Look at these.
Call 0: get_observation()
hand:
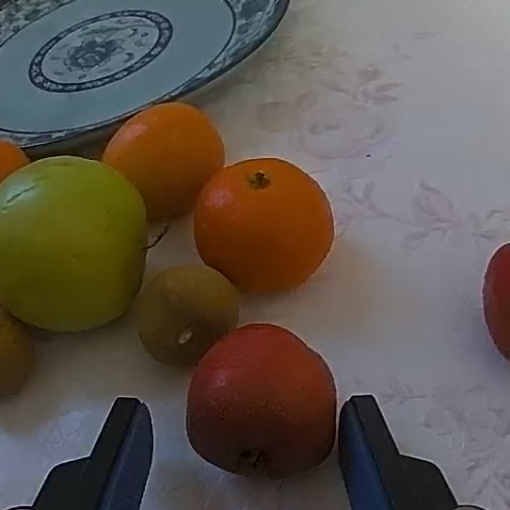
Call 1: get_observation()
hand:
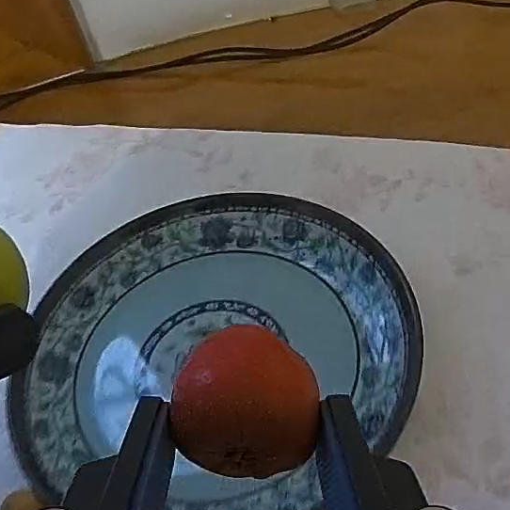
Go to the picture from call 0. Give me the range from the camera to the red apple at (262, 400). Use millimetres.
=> 110
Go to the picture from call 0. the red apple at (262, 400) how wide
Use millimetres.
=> 31
